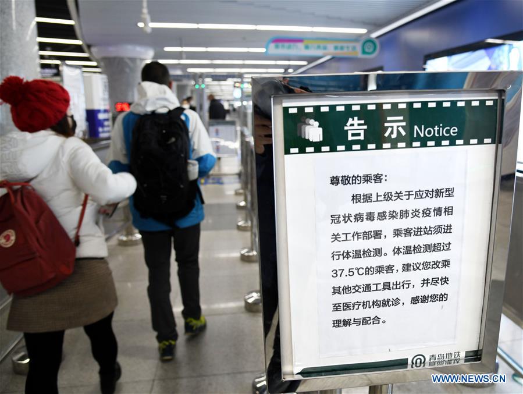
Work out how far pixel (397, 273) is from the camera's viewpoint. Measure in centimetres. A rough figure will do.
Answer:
159
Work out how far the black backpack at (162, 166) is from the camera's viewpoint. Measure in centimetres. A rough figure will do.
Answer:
261
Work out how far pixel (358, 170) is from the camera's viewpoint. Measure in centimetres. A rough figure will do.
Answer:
154
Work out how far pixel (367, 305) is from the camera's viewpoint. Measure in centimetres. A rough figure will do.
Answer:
159
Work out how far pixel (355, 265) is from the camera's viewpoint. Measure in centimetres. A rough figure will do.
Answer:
158
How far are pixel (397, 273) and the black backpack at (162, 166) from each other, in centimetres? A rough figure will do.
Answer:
131
